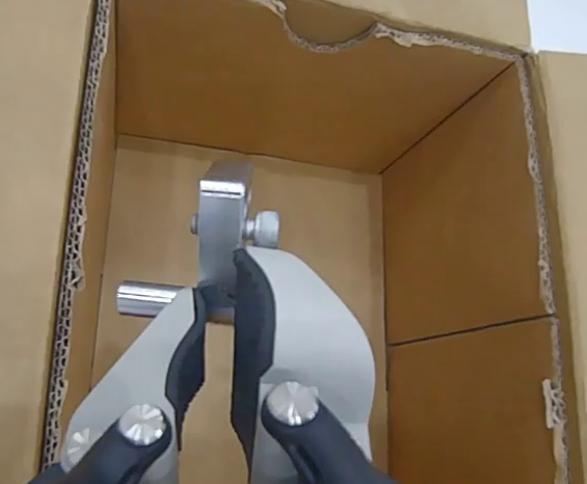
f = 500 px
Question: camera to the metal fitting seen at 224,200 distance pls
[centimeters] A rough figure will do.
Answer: 12

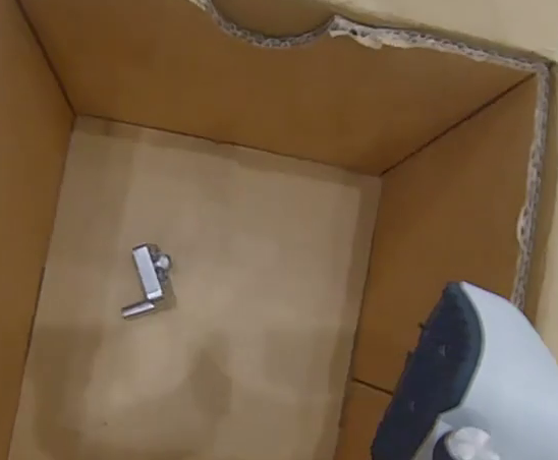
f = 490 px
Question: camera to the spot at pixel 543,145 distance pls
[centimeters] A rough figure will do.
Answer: 21

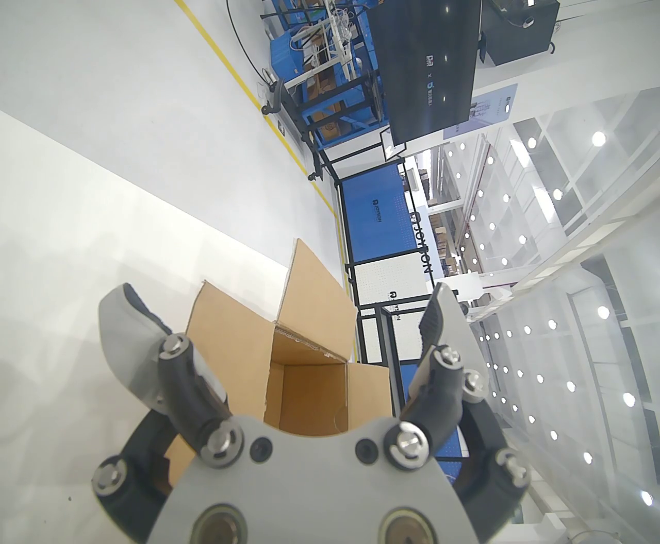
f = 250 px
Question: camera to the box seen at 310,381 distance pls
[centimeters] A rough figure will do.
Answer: 41

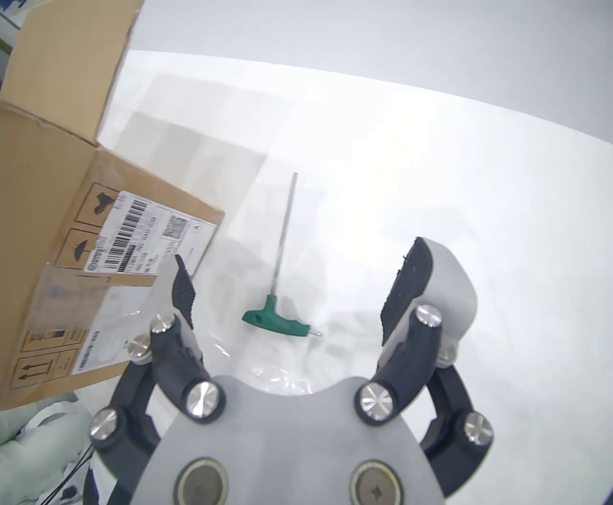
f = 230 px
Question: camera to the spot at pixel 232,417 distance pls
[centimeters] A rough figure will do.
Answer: 5

